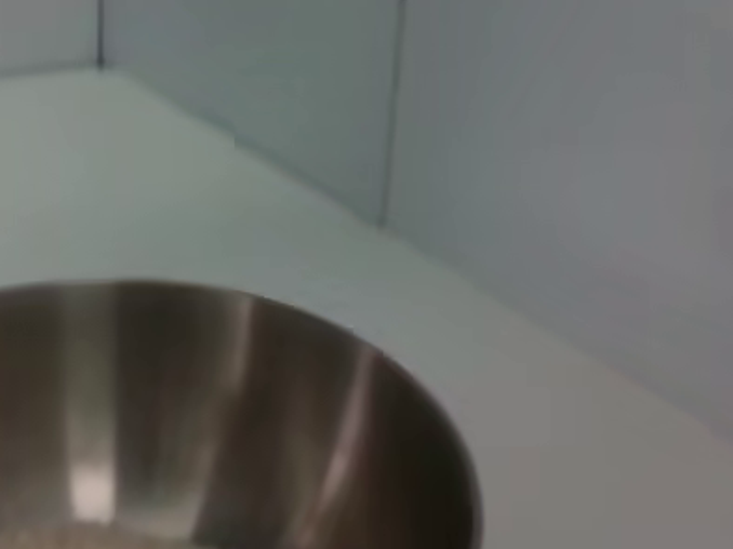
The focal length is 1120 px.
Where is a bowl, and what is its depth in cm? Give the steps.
Position in the image: (224, 421)
Edge pixels: (87, 285), (87, 522)
Size in the image = 522 - 285 = 237 px
True size ≈ 8.8 cm
Depth = focal length * true size / size in the image = 1120 * 8.8 / 237 = 41.6 cm
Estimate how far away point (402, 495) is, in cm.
37.4
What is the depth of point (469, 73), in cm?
63.9
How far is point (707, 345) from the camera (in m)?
0.53
